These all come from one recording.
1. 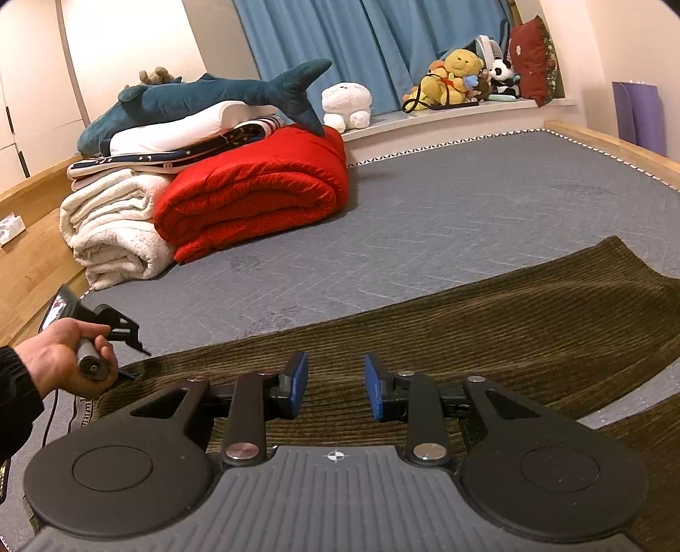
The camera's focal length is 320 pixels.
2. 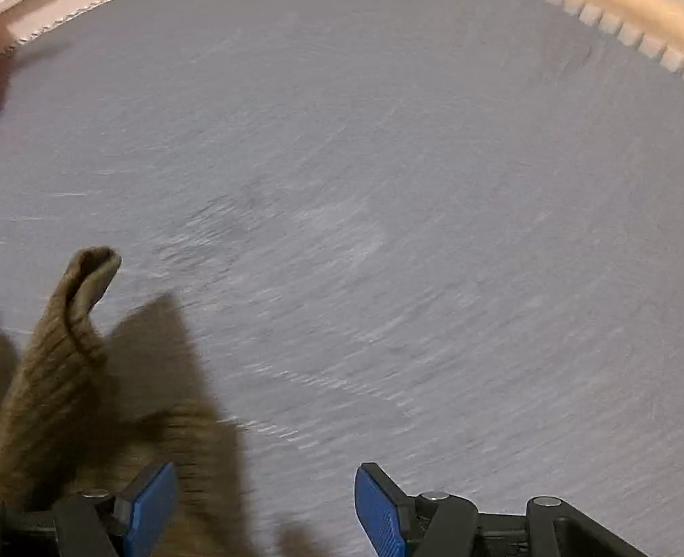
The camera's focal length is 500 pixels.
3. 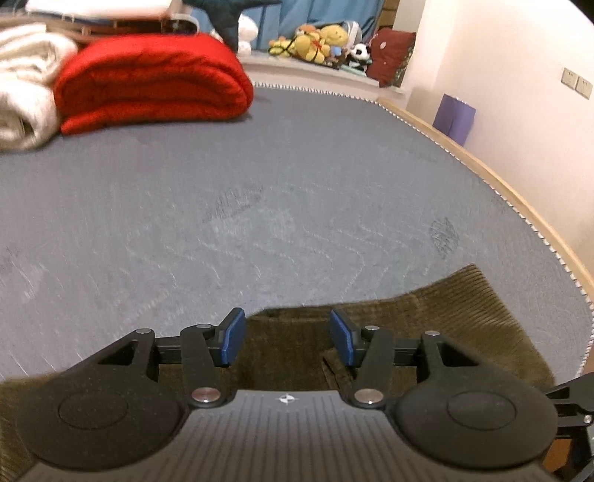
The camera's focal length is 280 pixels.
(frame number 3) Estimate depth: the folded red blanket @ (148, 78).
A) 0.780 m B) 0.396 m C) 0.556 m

C

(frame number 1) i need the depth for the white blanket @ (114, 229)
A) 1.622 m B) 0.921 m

B

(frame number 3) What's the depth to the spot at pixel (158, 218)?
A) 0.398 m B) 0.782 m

A

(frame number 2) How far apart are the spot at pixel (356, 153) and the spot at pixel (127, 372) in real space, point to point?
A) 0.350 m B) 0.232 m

B

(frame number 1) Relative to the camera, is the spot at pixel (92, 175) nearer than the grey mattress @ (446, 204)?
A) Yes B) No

B

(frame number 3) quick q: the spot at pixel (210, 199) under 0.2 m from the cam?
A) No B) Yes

A

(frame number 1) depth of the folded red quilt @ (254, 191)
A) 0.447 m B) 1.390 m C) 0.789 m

C

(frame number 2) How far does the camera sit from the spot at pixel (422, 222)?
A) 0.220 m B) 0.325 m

B

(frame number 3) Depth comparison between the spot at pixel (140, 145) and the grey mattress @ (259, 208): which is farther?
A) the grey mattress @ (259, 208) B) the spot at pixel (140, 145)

B

